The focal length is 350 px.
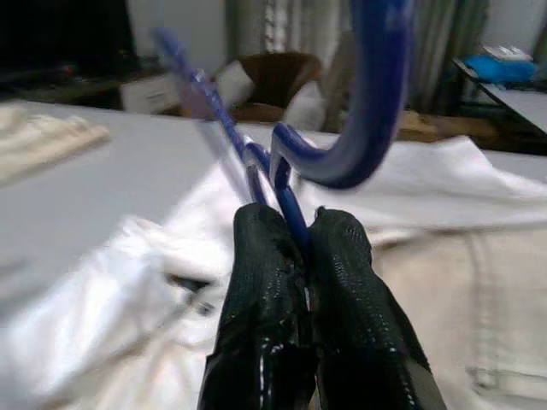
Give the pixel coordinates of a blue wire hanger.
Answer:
(341, 161)

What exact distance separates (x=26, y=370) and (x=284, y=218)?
0.637ft

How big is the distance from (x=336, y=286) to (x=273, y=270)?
1.3cm

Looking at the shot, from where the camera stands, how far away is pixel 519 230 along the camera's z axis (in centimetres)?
22.7

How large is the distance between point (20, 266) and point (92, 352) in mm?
223

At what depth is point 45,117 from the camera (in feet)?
2.24

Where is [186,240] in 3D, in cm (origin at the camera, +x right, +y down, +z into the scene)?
(-8.6, 4.1, 35.2)

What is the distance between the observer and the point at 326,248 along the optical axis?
0.256ft

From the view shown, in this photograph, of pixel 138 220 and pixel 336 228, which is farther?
pixel 138 220

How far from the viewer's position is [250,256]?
0.07m

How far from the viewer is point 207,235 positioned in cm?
38.4

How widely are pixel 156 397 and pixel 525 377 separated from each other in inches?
7.74

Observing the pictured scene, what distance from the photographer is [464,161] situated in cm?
25.0

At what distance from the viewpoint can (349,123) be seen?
0.210ft

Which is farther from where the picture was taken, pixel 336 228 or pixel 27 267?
pixel 27 267

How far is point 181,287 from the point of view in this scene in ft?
0.87

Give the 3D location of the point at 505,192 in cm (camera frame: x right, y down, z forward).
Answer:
(16.5, -0.5, 24.3)

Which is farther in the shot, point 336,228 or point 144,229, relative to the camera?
point 144,229
